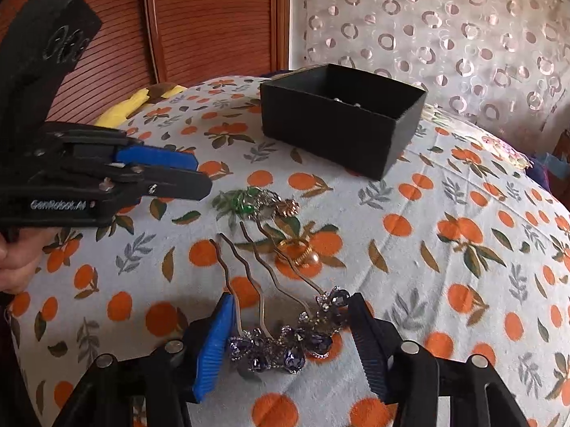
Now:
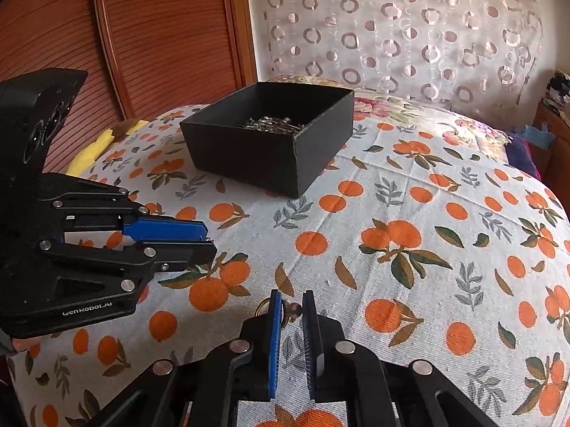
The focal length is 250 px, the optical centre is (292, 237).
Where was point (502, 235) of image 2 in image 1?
[539, 247]
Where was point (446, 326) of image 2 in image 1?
[504, 315]
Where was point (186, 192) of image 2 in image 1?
[256, 156]
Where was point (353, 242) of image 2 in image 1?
[432, 230]
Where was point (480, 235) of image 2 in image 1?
[524, 243]
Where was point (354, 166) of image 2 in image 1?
[422, 162]
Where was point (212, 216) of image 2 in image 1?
[292, 183]
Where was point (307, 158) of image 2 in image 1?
[395, 144]
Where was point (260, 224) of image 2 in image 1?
[346, 200]
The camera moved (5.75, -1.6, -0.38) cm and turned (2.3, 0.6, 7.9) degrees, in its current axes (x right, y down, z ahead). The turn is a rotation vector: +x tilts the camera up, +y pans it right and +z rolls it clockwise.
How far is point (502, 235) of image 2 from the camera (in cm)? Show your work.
Same point in image 1: (539, 247)
Lens distortion: too large to triangulate
Depth by eye ≈ 15.5 cm
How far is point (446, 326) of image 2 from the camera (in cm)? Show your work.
Same point in image 1: (504, 315)
Lens distortion: too large to triangulate
Depth by eye ≈ 11.9 cm
